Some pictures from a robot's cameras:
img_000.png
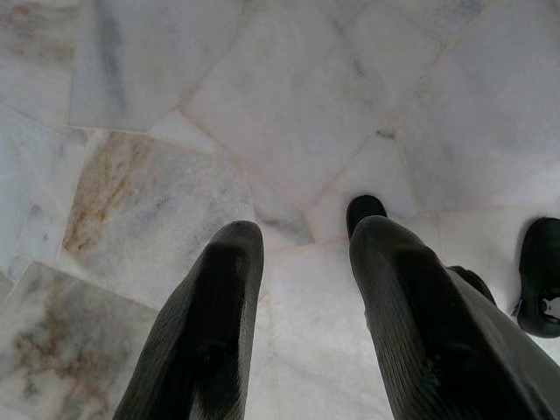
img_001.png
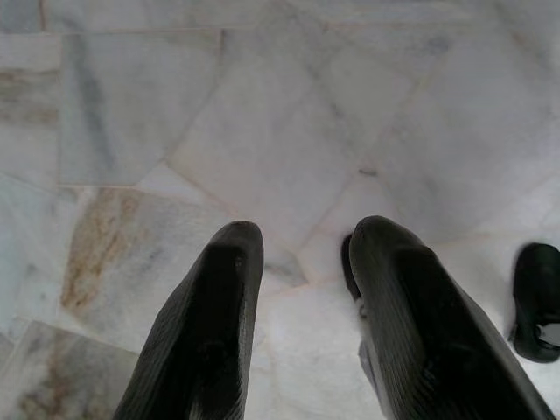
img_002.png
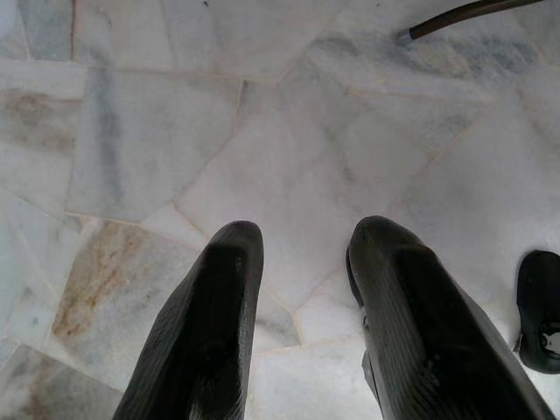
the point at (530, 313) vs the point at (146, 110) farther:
the point at (146, 110)
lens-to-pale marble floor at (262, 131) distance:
68.5cm
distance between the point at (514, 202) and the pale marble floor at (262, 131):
46.9cm
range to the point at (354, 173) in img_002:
65.5cm
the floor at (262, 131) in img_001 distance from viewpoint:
67.7cm
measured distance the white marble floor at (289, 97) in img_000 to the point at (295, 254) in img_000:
29.1cm
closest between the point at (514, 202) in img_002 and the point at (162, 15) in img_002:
the point at (514, 202) in img_002
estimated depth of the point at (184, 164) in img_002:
70.6cm
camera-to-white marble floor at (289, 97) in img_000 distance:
65.7cm
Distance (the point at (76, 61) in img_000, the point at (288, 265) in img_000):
59.8cm
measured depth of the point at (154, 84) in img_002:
72.5cm
